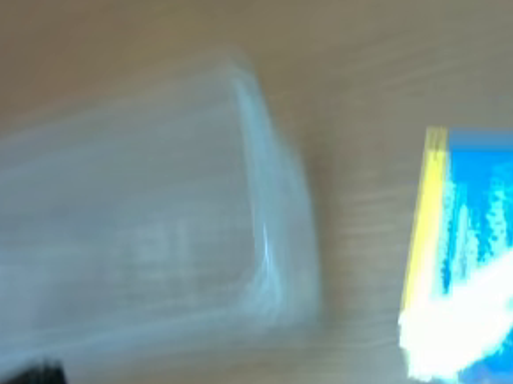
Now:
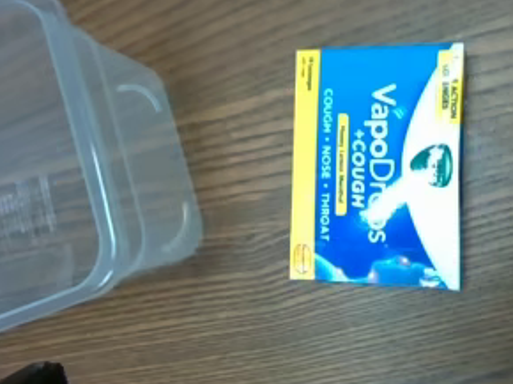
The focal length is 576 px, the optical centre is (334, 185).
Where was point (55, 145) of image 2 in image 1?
[200, 208]
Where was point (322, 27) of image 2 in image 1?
[450, 137]
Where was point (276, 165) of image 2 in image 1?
[395, 250]
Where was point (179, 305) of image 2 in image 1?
[284, 364]
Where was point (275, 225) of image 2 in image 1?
[386, 302]
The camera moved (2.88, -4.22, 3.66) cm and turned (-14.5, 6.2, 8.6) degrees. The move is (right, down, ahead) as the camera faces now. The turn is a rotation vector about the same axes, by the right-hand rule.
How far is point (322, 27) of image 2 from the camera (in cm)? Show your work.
In image 1: (450, 137)
Lens distortion: small
With the camera's turn undone = (450, 137) rotated by (14.5, -6.2, -8.6) degrees = (371, -27)
Parallax in y = -27 - 27 = -54 px
Pixels from centre = -27 - 185 = -212 px
Depth = (focal length * move down - pixels from centre * move ahead) / parallax = (576 * (-4.22) - (-212) * 3.66) / (-54) = (-2430.72 - (-775.92)) / (-54) = -1654.8 / (-54) = 30.6 cm
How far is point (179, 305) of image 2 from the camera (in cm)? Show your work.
In image 1: (284, 364)
Lens distortion: small
With the camera's turn undone = (284, 364) rotated by (14.5, -6.2, -8.6) degrees = (240, 224)
Parallax in y = 224 - 305 = -81 px
Pixels from centre = 224 - 185 = 39 px
Depth = (focal length * move down - pixels from centre * move ahead) / parallax = (576 * (-4.22) - 39 * 3.66) / (-81) = (-2430.72 - 142.74) / (-81) = -2573.46 / (-81) = 31.8 cm
